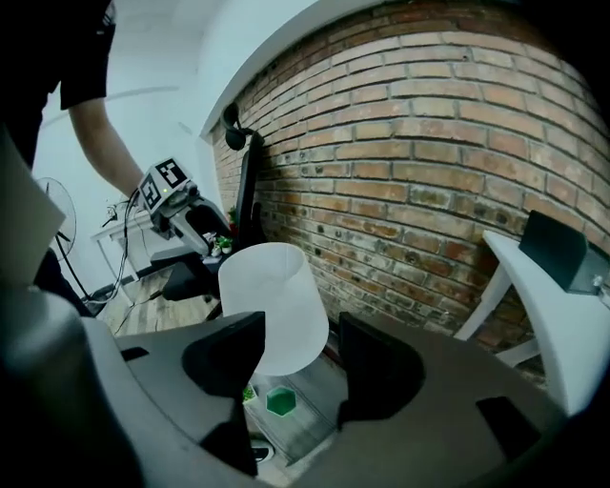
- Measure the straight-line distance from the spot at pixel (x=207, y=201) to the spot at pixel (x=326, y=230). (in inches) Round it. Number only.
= 17
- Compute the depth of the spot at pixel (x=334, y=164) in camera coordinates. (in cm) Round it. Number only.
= 46
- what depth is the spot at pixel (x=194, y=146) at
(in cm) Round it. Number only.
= 121
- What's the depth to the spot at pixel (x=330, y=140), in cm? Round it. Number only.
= 43
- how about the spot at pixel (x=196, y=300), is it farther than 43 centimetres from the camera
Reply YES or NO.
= YES
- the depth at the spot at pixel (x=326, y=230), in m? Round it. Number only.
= 0.58
